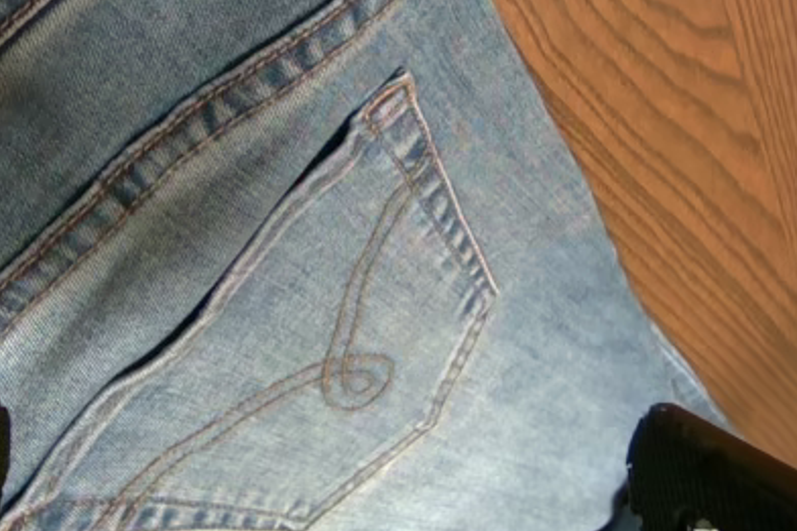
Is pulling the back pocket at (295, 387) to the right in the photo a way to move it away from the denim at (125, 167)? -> Yes.
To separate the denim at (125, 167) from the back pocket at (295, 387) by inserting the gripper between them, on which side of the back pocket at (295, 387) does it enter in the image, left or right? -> Left.
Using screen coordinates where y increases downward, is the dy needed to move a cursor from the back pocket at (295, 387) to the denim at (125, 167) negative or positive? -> Negative.
